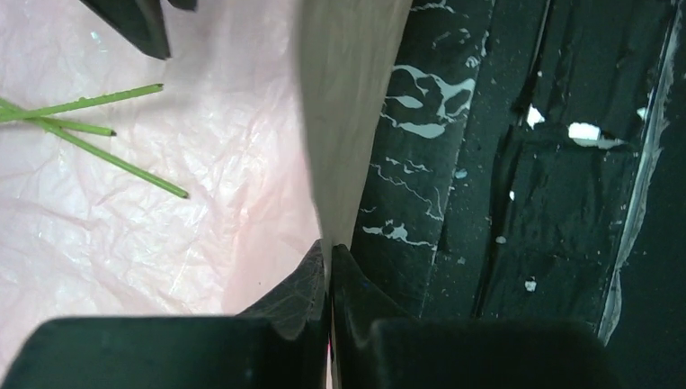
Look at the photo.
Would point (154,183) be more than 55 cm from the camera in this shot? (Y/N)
N
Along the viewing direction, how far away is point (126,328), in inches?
1.3
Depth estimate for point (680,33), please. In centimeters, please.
21.3
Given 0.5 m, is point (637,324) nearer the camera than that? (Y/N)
Y
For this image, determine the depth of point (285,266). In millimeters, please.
238
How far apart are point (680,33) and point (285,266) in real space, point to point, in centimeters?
25.5
